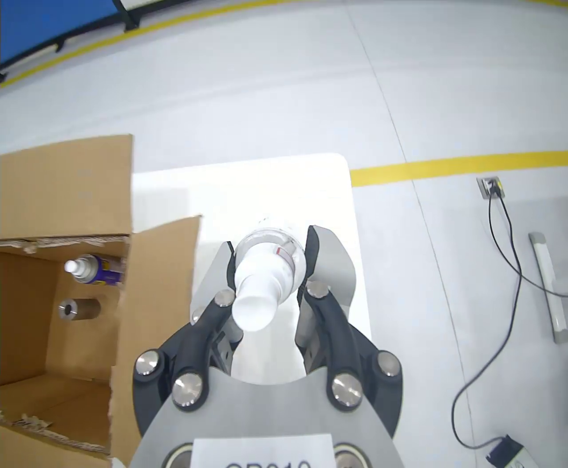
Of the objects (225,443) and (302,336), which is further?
(302,336)

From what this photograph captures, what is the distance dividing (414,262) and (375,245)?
17.8 cm

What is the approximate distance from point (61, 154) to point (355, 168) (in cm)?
105.8

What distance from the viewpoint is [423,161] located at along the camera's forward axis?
1044mm

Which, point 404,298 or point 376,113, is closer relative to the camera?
point 404,298

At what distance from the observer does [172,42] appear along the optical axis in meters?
1.480

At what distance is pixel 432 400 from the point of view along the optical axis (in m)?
0.756

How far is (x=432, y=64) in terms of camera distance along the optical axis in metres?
1.226

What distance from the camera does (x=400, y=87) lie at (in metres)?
1.192

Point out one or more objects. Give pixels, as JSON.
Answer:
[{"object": "clear bottle", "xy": [266, 265]}]

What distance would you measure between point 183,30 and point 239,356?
2163 millimetres

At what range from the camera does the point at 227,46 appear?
141.0cm

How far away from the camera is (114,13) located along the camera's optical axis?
1.529 metres

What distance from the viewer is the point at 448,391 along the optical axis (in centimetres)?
76.0

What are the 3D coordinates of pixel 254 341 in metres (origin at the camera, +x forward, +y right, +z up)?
(0.347, -0.038, -0.178)

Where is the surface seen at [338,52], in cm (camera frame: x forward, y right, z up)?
(130.7, 38.4, 114.2)

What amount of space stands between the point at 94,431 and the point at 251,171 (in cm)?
42.7

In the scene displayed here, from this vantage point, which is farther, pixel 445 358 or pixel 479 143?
pixel 479 143
